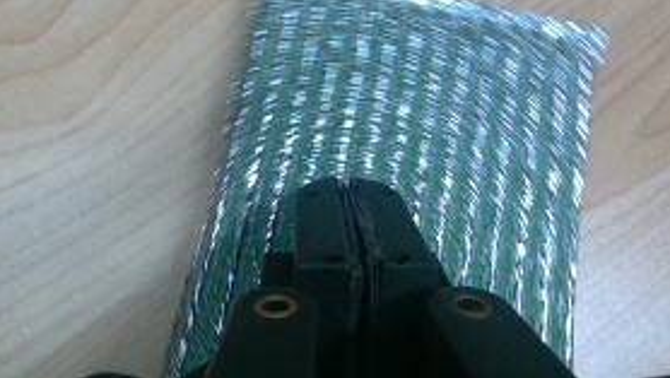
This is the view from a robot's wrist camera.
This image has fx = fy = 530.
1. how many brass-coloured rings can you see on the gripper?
two
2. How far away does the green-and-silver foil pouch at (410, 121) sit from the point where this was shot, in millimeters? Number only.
130
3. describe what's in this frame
A black gripper with its jaws closed is over a flat green and silver striped item, maybe a scouring pad, on a light wood surface.
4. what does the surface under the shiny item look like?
It's pale with a wavy wood grain.
